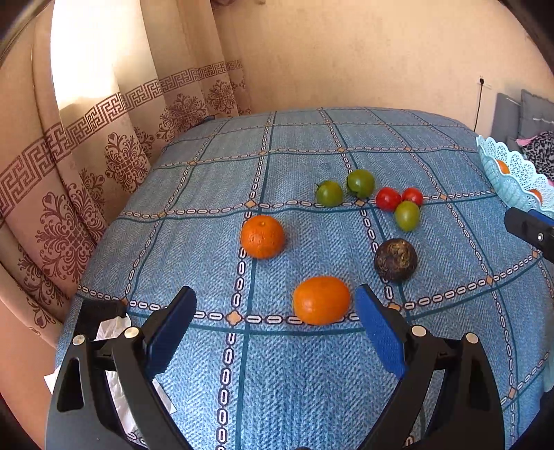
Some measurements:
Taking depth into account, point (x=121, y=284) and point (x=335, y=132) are 41.4 centimetres apart.
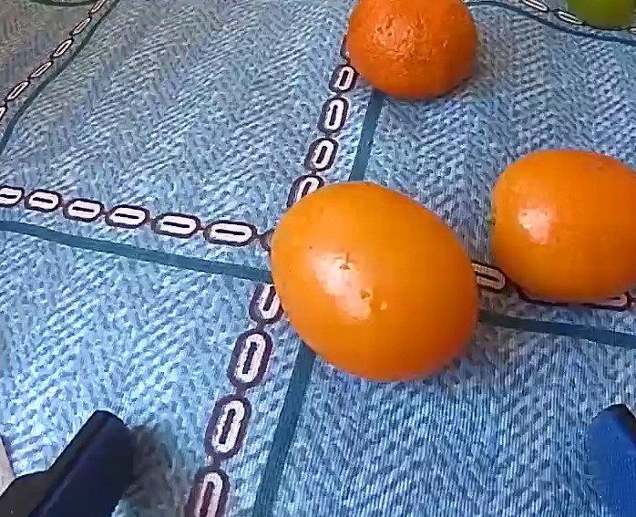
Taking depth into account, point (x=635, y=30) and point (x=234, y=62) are 15.7 centimetres apart.
